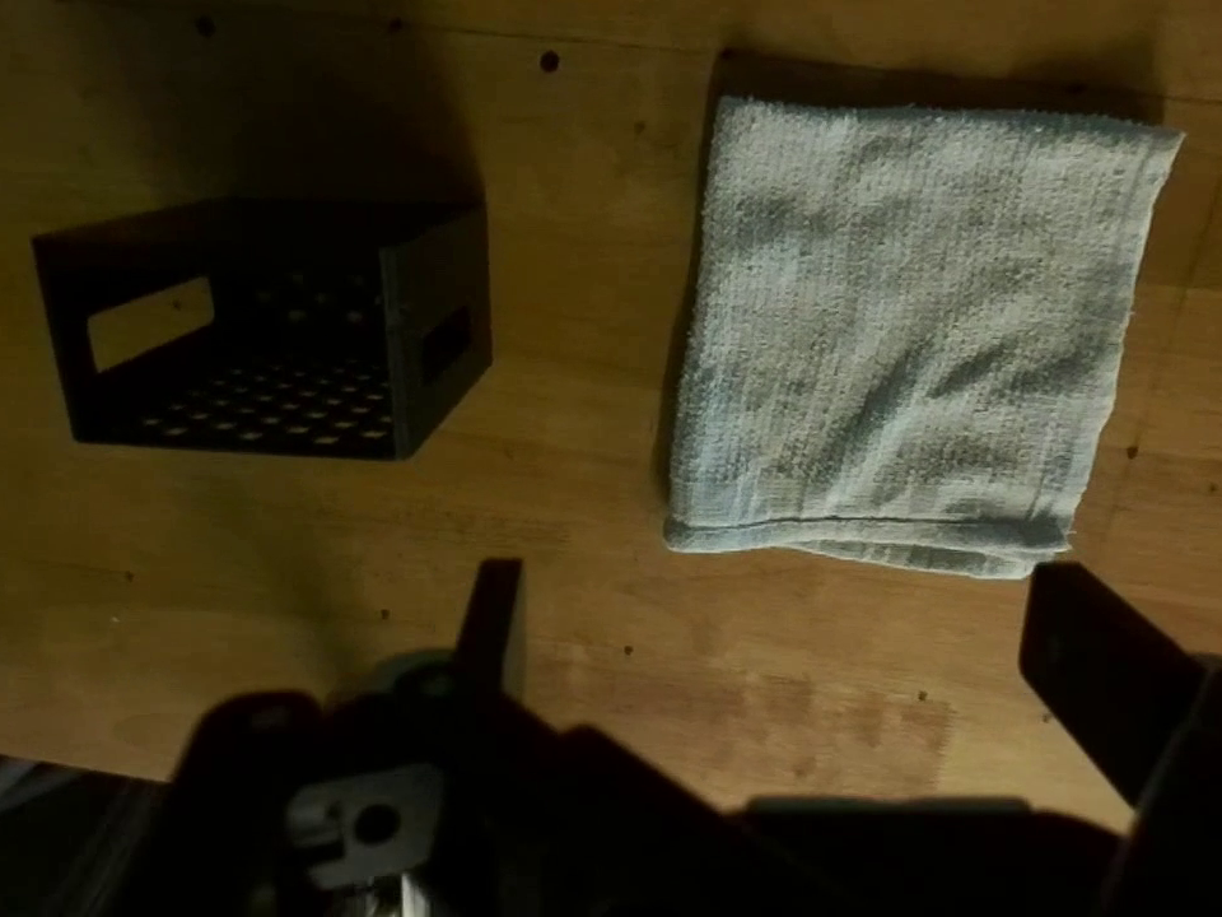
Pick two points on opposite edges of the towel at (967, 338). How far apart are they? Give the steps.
True size ≈ 19.2 cm
Opposite edges: (689, 296), (1120, 362)
Apparent size = √((1120 − 689)² + (362 − 296)²) = 436 px
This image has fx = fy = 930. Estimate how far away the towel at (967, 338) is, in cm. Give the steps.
Distance from the camera = focal length × true size ÷ apparent size = 930 × 19.2 ÷ 436 = 41.0 cm
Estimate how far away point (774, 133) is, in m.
0.400
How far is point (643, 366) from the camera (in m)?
0.459
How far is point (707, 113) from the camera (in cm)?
41.1
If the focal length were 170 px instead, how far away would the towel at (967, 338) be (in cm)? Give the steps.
Distance from the camera = focal length × true size ÷ apparent size = 170 × 19.2 ÷ 436 = 7.5 cm
